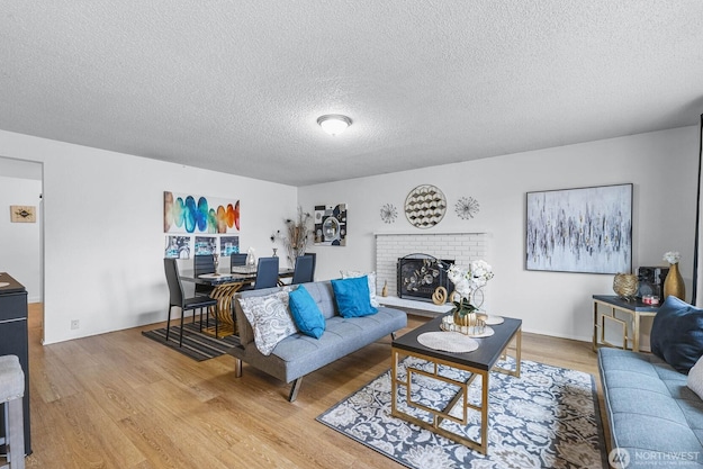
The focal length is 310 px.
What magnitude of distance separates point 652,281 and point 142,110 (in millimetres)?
5233

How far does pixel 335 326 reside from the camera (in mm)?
2895

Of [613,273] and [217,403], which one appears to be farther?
[613,273]

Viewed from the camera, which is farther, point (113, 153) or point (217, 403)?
point (113, 153)

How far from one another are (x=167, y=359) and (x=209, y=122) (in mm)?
2445

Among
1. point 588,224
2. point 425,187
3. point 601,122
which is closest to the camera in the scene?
point 601,122

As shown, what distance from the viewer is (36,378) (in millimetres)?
2717

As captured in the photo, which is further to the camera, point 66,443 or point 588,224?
point 588,224

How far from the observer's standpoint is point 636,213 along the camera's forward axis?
3.43 metres

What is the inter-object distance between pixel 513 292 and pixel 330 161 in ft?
10.4

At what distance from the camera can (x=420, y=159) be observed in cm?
447

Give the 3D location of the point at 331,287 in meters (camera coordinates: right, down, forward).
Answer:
(-0.22, 0.58, 3.37)

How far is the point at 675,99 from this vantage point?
100 inches

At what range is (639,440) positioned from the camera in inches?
50.9

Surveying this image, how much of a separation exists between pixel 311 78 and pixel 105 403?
2.85 m

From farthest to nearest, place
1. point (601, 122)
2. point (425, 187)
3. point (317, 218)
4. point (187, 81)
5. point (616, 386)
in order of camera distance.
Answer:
point (317, 218) > point (425, 187) > point (601, 122) > point (187, 81) > point (616, 386)

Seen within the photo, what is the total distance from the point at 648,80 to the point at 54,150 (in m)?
5.83

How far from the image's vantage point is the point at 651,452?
1216mm

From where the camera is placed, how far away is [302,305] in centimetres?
262

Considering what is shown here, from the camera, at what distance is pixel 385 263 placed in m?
5.38

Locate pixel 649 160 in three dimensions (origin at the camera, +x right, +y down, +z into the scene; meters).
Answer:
(3.26, -0.81, 3.37)

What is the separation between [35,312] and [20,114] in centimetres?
398

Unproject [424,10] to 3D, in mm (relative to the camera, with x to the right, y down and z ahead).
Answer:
(371, -1135, 1564)
